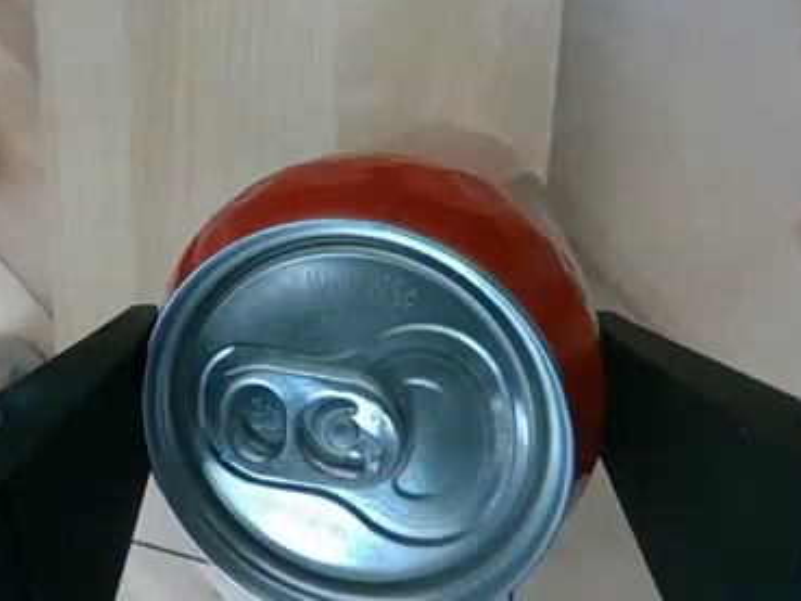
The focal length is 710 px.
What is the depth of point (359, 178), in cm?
8.8
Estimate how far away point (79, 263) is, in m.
0.292
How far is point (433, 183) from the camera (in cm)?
8.9
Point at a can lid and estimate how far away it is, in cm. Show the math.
Pixel: (359, 430)
Opposite edges: (146, 408), (567, 408)
Apparent size = 567 - 146 = 421 px
Actual size ≈ 5.2 cm
Distance from the camera = focal length · actual size / apparent size = 710 · 5.2 / 421 = 8.8 cm
